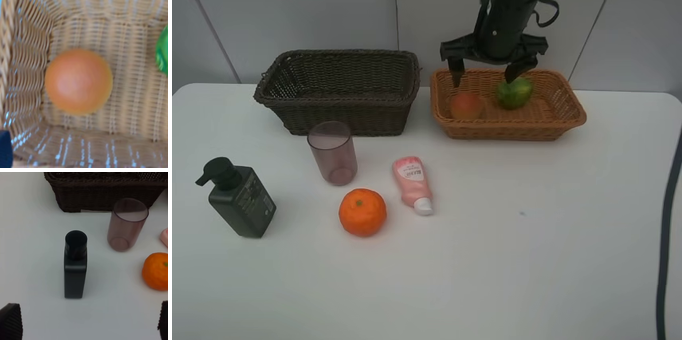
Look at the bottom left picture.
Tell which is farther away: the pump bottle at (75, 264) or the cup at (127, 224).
the cup
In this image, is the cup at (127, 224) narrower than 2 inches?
no
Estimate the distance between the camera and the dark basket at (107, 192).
18.7 inches
